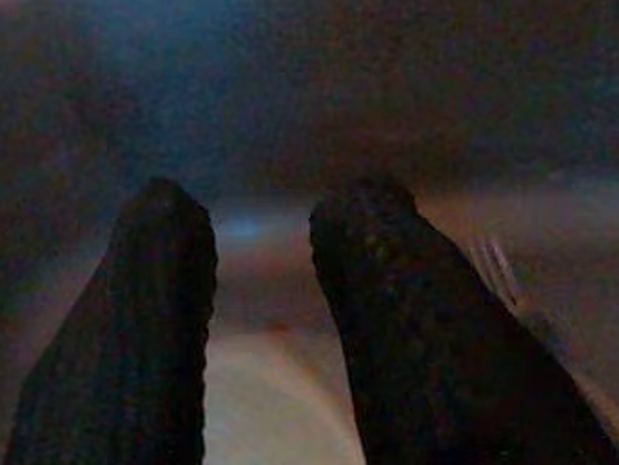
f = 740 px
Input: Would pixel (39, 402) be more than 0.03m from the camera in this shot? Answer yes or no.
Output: yes
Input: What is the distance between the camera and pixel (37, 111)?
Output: 0.323m
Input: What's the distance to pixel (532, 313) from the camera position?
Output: 0.356m
